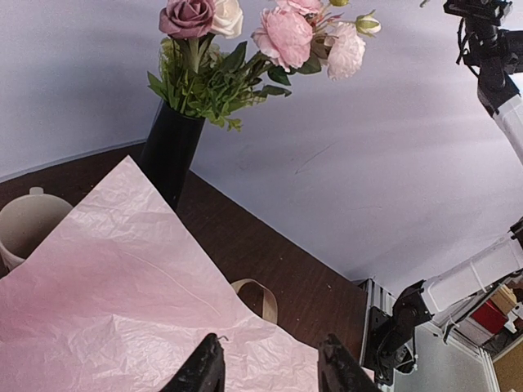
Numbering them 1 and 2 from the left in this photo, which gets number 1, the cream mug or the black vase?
the cream mug
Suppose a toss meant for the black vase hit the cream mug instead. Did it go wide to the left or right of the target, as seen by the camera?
left
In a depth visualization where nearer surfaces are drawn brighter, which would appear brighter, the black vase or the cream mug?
the cream mug
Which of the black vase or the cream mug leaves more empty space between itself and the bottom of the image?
the black vase
